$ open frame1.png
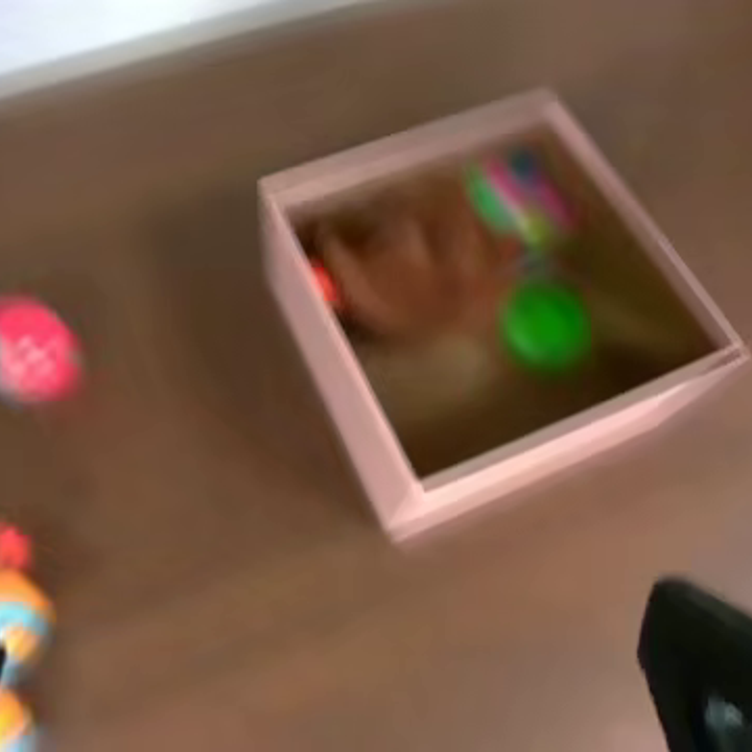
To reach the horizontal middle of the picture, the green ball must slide left.
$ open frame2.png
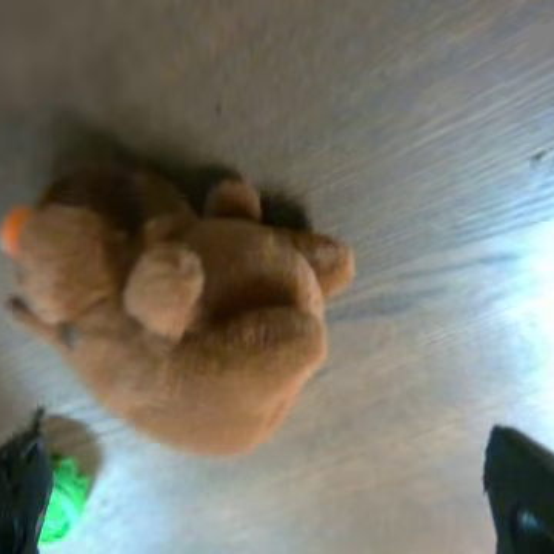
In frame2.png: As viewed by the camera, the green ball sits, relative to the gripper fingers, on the left.
